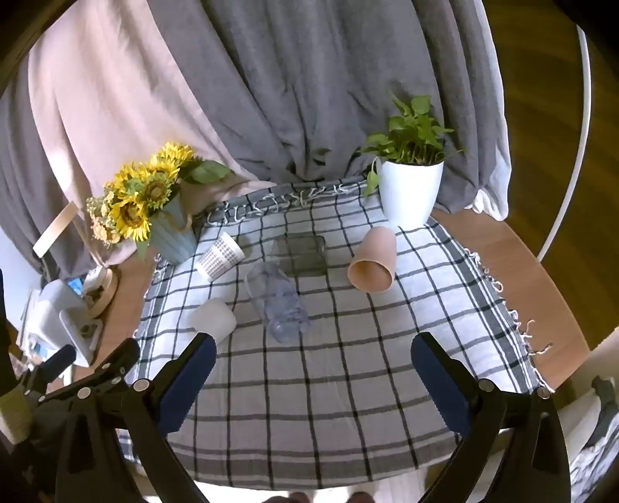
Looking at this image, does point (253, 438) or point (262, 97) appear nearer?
point (253, 438)

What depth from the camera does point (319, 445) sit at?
9.39 inches

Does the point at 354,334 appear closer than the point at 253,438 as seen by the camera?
No

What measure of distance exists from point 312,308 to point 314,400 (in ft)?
0.495

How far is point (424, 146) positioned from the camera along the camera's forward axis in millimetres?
377

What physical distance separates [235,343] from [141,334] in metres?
0.243

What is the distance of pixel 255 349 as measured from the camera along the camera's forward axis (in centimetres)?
35.3

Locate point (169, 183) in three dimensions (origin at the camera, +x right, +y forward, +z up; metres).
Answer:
(-0.266, 0.370, 0.155)

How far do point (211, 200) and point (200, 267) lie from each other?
0.247 meters

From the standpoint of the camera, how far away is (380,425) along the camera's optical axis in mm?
244

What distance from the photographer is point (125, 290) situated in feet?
1.698

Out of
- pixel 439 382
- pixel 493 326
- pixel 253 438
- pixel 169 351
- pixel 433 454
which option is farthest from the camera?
pixel 169 351

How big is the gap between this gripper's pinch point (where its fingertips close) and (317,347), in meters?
0.226

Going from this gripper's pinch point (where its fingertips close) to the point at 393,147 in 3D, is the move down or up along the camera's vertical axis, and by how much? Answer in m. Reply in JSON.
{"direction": "up", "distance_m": 0.247}

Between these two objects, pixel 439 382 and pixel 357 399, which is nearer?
pixel 439 382

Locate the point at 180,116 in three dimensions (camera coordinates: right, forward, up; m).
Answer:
(-0.308, 0.418, 0.351)

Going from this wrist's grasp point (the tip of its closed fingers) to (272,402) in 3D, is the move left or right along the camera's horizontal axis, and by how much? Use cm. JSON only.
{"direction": "left", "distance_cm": 5.5}

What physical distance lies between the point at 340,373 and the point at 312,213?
0.385 meters

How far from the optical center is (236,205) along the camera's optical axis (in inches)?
23.66

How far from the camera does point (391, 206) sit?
47.0 cm

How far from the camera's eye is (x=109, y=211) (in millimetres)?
319

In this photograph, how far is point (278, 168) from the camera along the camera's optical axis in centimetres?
55.5

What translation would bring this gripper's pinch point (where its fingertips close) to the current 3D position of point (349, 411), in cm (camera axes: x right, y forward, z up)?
(4.7, 13.6, -15.2)

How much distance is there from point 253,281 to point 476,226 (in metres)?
0.504

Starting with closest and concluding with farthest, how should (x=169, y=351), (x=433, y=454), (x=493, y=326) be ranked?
(x=433, y=454) < (x=493, y=326) < (x=169, y=351)

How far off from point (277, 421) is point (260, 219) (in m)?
0.469

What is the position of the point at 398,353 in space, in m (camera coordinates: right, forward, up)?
(0.123, 0.309, -0.124)
